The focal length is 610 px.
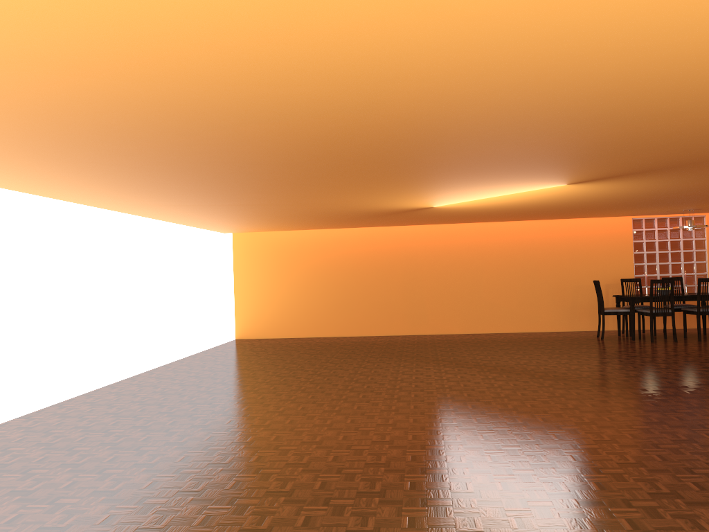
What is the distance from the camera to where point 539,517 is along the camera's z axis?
2430mm

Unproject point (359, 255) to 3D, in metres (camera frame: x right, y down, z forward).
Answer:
(0.07, -0.16, 9.88)

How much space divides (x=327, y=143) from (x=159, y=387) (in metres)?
3.39

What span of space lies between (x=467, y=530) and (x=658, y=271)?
8.29 metres

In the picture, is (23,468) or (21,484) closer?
(21,484)

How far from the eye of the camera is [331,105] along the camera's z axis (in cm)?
263

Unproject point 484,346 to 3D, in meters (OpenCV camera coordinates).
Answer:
(1.69, 1.05, 7.98)

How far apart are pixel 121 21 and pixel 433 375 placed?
4.74m

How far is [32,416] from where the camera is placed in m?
4.64

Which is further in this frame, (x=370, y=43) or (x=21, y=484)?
(x=21, y=484)

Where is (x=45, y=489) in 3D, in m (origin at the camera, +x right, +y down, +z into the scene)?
(-1.50, 1.08, 2.97)

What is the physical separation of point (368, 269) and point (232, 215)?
3.31m

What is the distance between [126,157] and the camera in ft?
11.7

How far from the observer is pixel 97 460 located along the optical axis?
342 cm

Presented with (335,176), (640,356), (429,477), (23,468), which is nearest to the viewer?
(429,477)

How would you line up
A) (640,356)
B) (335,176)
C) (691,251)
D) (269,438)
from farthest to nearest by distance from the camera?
1. (691,251)
2. (640,356)
3. (335,176)
4. (269,438)

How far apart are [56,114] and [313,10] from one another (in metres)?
1.50

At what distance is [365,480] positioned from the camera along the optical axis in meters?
2.94

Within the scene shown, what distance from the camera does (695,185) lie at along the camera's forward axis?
5.73m

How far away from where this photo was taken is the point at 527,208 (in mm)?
7411

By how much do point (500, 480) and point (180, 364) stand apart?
5.22m

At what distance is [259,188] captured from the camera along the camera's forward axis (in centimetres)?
496

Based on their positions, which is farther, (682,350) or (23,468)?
(682,350)
